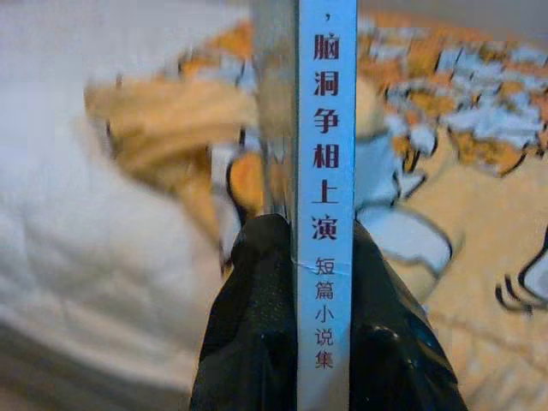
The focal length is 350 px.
[INFO] range to point <64, 251>: 41 cm
[INFO] farther from camera (point <47, 224> vs point <309, 259>): point <47, 224>
[INFO] sensor-to-point <251, 266> distance: 7 cm
[INFO] foreground pick, point <503, 47> vs point <475, 108>: point <475, 108>
[INFO] Euclidean point <96, 336>–point <47, 224>: 15 cm
[INFO] distance from camera to point <96, 336>: 40 cm
